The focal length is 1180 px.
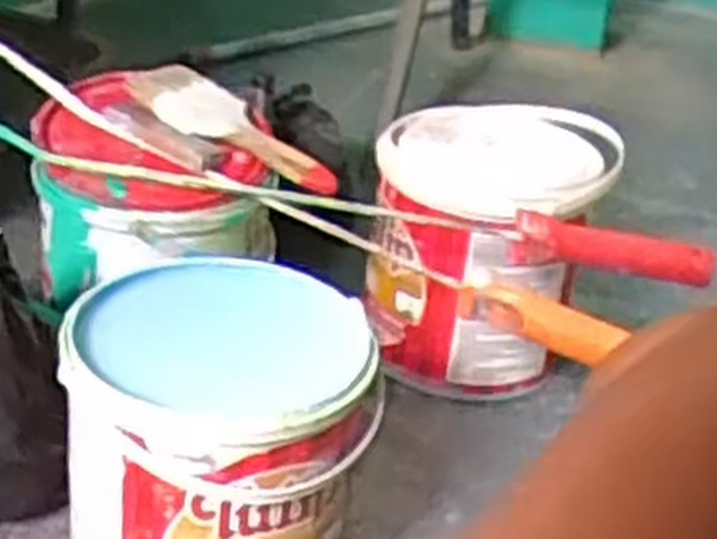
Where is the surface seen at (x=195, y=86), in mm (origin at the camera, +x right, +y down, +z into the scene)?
(-129, -144, 924)

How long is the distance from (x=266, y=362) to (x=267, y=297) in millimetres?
70

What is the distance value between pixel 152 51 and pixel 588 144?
4.513 ft

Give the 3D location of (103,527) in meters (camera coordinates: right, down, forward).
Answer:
(-0.152, 0.154, 0.693)

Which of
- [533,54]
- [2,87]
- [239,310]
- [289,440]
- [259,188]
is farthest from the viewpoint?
[533,54]

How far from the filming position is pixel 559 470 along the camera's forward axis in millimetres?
291

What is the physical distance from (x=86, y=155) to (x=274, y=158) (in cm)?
14.0

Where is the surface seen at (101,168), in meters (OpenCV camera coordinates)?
(-0.188, -0.074, 0.855)

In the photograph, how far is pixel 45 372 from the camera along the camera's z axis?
29.54 inches

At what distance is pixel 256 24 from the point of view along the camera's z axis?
224.3 centimetres

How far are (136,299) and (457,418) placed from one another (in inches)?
14.66

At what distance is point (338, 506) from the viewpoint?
70.1 centimetres

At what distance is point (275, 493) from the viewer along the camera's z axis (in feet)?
2.12

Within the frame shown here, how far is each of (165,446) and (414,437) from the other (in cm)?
37.2

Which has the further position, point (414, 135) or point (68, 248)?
point (414, 135)

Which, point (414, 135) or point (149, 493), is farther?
point (414, 135)

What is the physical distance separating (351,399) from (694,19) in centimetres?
169.2

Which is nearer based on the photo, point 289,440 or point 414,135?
point 289,440

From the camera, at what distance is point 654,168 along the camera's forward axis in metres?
1.39

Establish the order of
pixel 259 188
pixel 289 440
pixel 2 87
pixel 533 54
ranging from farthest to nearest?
pixel 533 54 > pixel 2 87 > pixel 259 188 > pixel 289 440

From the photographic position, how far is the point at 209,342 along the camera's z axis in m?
0.68

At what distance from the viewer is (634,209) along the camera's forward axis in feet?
4.54

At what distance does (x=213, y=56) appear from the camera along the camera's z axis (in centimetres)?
168.0
